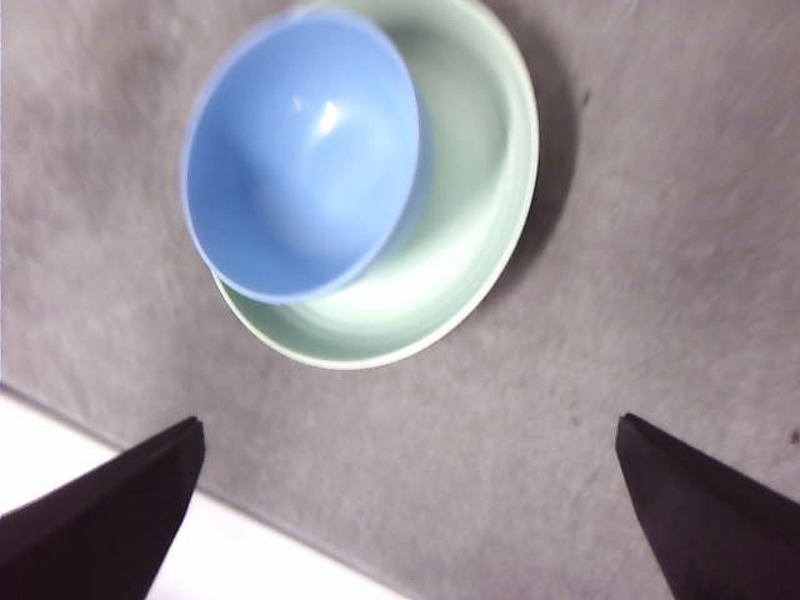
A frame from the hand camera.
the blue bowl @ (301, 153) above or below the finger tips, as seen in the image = Above
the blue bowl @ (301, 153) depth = 13 inches
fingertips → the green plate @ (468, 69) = 9 inches
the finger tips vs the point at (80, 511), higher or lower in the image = Higher
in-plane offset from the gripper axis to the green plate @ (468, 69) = 1 inch to the right / 3 inches up
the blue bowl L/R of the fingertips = Left
